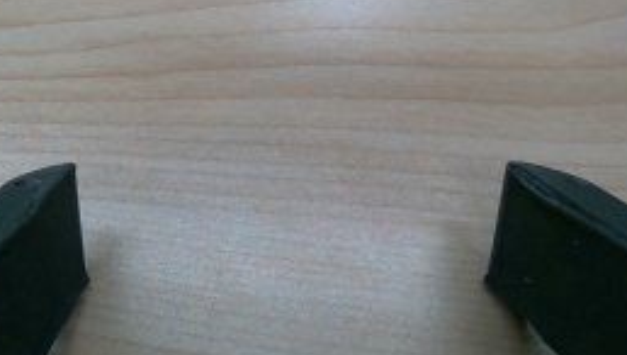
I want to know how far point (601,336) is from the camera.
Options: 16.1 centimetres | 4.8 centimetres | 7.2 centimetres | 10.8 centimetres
7.2 centimetres
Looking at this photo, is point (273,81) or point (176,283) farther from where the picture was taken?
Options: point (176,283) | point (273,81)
point (273,81)
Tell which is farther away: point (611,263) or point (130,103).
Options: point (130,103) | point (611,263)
point (130,103)
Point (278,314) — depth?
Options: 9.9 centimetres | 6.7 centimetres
9.9 centimetres
